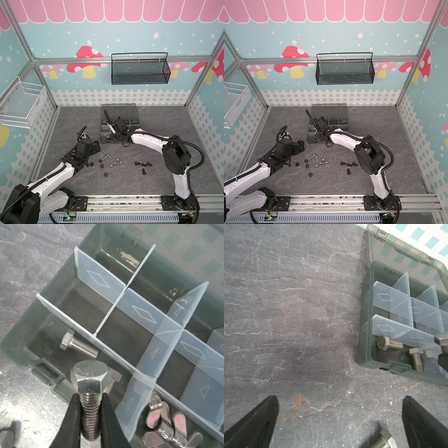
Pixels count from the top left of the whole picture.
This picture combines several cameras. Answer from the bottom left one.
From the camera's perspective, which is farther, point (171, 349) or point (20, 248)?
point (20, 248)

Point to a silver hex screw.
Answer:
(90,377)

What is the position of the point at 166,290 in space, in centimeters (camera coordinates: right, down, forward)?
(8.0, -6.5, 20.6)

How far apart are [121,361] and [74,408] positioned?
0.082 metres

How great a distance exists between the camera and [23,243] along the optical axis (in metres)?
0.176

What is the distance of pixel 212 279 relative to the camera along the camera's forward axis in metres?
0.240

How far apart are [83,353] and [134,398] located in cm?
7.6

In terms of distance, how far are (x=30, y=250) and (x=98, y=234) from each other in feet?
0.367

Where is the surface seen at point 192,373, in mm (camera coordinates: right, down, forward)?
(112, 50, 204)

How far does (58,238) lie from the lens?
19.1 cm

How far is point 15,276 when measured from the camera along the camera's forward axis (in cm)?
16.8

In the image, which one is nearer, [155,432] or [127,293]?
[127,293]

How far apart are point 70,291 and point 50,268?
5.0 centimetres

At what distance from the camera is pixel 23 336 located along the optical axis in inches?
5.49

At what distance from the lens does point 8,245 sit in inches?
6.71

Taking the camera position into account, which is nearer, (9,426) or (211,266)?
(9,426)

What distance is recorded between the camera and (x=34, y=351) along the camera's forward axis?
0.525 ft

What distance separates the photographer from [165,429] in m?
0.169
